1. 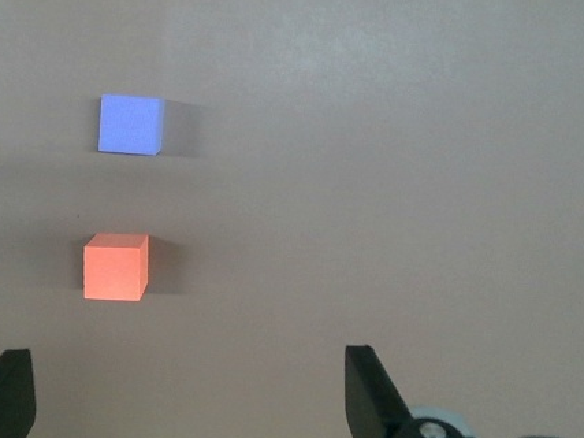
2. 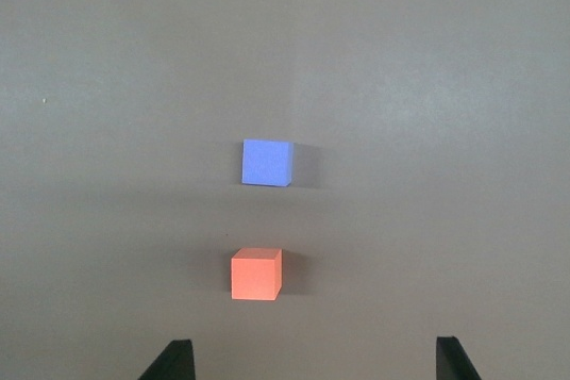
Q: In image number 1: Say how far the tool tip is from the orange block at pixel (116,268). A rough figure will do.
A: The gap from the gripper tips to the orange block at pixel (116,268) is around 436 mm.
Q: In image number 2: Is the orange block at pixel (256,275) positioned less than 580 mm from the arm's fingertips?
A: yes
